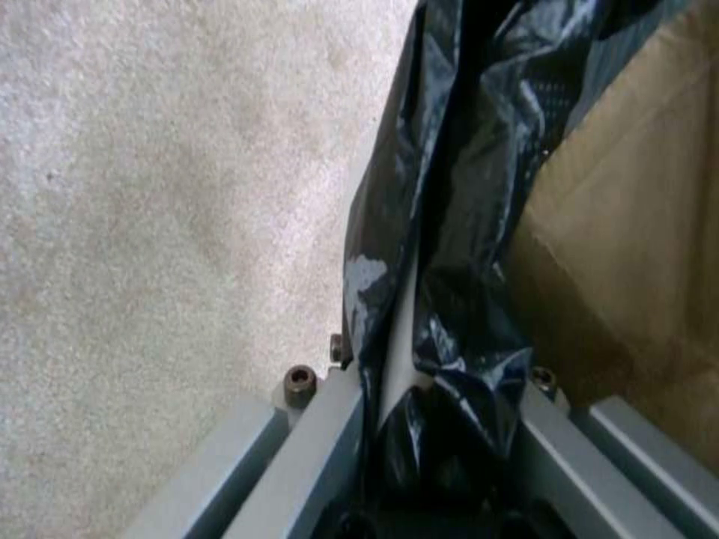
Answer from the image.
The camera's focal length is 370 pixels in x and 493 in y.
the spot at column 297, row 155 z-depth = 41.7 centimetres
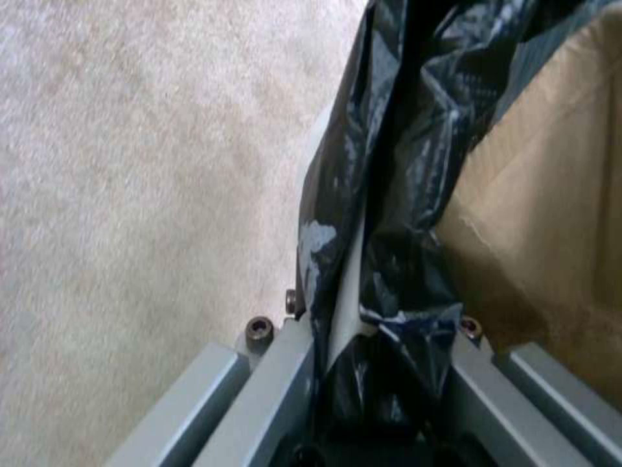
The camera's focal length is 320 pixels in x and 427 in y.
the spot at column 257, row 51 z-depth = 54.6 centimetres
